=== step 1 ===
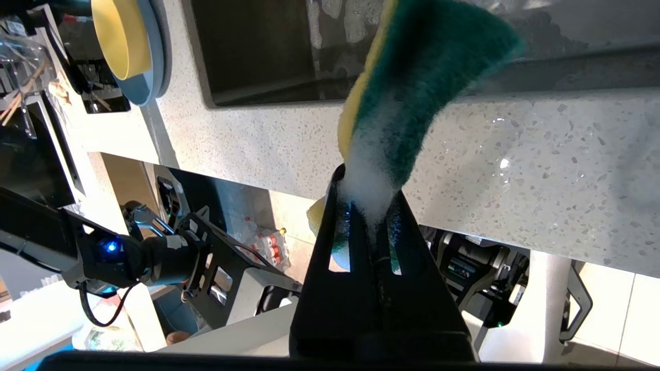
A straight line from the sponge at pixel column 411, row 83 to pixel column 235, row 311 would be 54.4 cm long.
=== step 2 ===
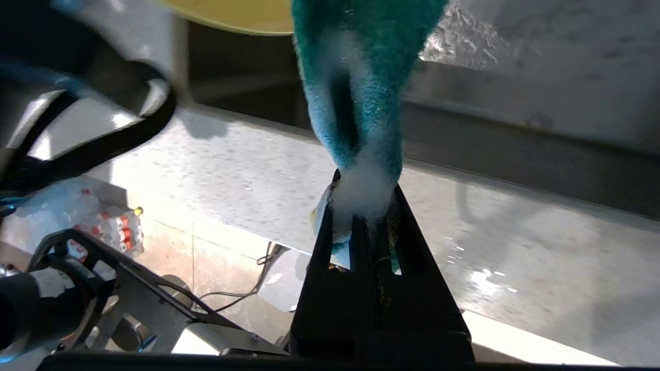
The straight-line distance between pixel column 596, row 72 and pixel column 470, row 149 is 18.2 cm.
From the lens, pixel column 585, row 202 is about 20.7 cm away.
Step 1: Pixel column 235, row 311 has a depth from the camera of 54.7 cm.
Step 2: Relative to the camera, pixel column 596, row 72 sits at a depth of 33.3 cm.
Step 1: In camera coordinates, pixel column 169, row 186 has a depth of 227.6 cm.
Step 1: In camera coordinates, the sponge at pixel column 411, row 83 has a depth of 9.3 cm.
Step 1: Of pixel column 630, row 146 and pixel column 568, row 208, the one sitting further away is pixel column 568, row 208.
